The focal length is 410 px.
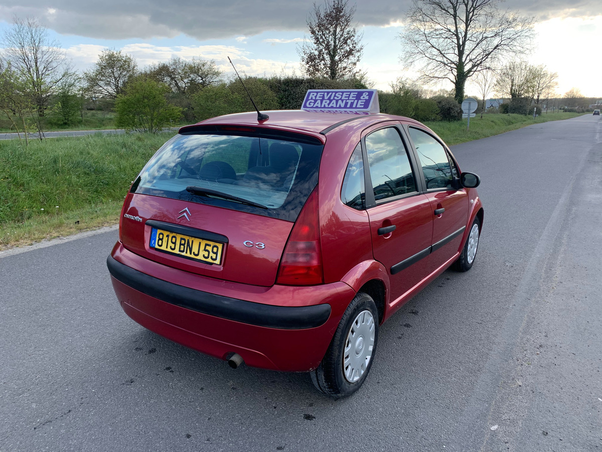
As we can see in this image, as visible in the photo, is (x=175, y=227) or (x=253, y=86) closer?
(x=175, y=227)

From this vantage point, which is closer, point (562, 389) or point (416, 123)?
point (562, 389)

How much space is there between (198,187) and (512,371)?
244cm

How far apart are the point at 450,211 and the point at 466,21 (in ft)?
129

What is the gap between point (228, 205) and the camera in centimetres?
229

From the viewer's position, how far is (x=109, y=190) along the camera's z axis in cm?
782

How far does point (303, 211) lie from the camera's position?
86.2 inches

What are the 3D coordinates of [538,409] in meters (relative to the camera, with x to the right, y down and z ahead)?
(1.42, 1.10, 2.48)

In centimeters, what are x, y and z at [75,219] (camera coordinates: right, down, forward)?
(-332, -10, 610)

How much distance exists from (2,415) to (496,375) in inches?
119

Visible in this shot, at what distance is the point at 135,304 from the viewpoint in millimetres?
2568

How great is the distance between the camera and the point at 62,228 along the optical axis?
568 cm

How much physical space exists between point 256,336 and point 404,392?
1.10 meters

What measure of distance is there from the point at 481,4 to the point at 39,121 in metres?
36.3

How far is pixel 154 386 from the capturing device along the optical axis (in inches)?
101

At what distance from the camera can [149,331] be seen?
3.21m

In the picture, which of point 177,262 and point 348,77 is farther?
point 348,77

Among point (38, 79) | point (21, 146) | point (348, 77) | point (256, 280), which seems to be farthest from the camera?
point (348, 77)

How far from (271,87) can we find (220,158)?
60.3ft

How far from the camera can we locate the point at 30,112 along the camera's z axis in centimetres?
1150

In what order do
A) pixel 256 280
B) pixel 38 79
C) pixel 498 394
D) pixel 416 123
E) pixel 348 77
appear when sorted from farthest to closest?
pixel 348 77
pixel 38 79
pixel 416 123
pixel 498 394
pixel 256 280

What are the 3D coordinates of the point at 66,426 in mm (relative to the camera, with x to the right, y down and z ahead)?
(-1257, 1074, 2219)

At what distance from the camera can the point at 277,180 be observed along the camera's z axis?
7.62 feet
